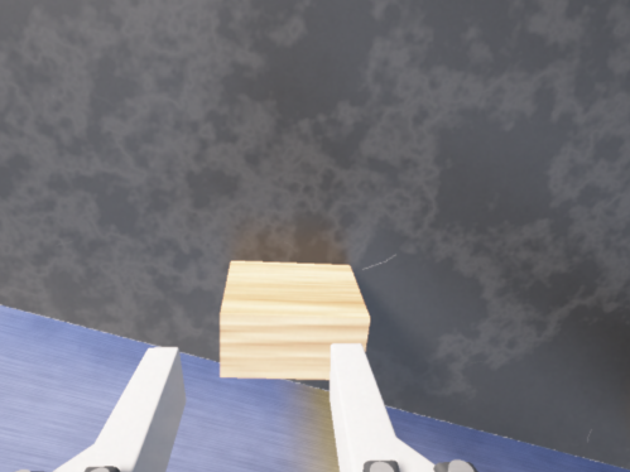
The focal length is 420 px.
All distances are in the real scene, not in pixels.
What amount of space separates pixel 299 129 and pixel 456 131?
6.0cm

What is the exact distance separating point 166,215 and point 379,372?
0.406ft

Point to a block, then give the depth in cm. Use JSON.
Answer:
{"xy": [288, 319], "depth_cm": 14.1}

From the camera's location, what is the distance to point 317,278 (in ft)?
0.549

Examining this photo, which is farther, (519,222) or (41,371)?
(41,371)

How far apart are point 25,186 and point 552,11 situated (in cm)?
20.3

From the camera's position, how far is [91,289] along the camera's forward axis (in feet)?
0.569

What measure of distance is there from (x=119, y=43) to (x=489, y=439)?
0.585 m

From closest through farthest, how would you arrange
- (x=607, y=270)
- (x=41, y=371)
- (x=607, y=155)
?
(x=607, y=155), (x=607, y=270), (x=41, y=371)

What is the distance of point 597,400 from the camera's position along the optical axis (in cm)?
22.5

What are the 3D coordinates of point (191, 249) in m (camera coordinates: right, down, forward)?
(-0.052, 0.005, 0.171)

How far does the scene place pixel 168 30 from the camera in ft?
0.456

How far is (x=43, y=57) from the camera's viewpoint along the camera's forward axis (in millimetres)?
138

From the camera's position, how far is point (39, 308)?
0.174 metres

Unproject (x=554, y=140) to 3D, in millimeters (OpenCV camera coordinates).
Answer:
(93, -37, 168)

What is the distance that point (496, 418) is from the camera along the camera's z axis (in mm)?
223

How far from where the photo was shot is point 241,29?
0.141 metres

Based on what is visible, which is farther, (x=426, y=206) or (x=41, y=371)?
(x=41, y=371)
